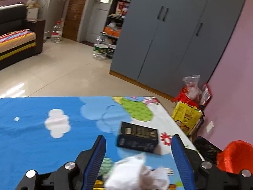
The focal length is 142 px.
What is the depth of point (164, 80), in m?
1.709
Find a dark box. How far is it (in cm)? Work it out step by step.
Pixel: (137, 139)
Opposite edges: (118, 133), (158, 142)
Size in the image = √((158 − 118)² + (142 − 133)²) = 41 px
Real size ≈ 8.3 cm
Distance = focal length × real size ÷ size in the image = 142 × 8.3 ÷ 41 = 28.7 cm
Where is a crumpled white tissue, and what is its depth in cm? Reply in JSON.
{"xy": [135, 178], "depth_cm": 16.7}
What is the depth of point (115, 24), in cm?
211.2
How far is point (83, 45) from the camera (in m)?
2.576
